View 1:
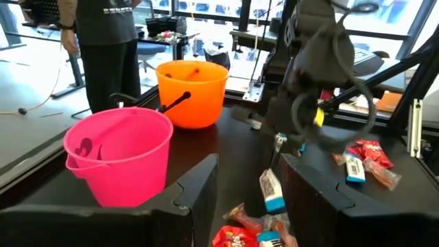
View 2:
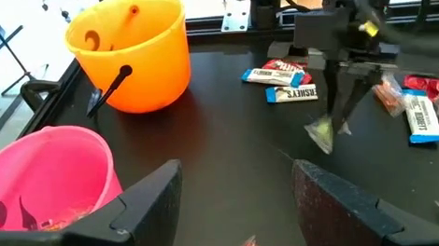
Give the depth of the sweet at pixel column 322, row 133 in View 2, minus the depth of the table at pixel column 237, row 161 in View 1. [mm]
-111 mm.

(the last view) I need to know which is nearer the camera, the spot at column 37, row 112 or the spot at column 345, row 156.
The spot at column 345, row 156.

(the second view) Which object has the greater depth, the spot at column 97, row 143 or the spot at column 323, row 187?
The spot at column 97, row 143.

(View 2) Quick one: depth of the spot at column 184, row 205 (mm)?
360 mm.

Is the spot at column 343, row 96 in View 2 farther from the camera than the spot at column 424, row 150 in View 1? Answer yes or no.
No.

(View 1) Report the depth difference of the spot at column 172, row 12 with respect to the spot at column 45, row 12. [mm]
1309 mm.

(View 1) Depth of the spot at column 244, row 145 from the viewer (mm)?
515 mm.

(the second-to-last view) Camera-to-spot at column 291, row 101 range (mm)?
324 mm.

